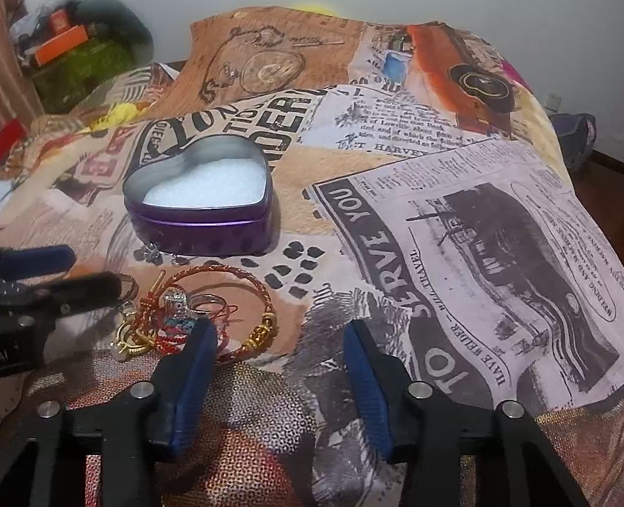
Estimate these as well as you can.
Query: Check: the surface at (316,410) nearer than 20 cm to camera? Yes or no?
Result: Yes
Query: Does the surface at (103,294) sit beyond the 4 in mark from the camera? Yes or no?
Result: Yes
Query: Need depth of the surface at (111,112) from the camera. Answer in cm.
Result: About 56.3 cm.
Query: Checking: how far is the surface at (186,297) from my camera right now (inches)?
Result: It's roughly 5.9 in from the lens.
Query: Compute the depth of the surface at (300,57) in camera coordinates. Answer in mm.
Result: About 546 mm from the camera.
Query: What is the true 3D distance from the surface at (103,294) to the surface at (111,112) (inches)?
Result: Close to 24.9 in.
